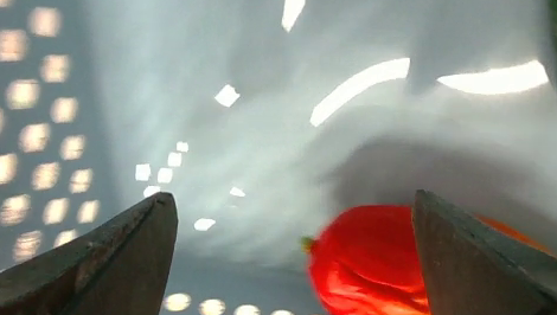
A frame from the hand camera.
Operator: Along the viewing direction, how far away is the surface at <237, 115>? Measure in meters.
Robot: Around 0.180 m.
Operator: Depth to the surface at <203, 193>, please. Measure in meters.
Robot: Around 0.206 m.
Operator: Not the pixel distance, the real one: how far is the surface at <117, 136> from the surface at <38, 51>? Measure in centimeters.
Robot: Around 4.6 cm.
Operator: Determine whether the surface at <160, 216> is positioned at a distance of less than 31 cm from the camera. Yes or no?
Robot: Yes.
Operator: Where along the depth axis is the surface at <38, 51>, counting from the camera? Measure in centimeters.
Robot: Around 15.9 cm.
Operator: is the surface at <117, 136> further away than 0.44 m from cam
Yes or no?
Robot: No.
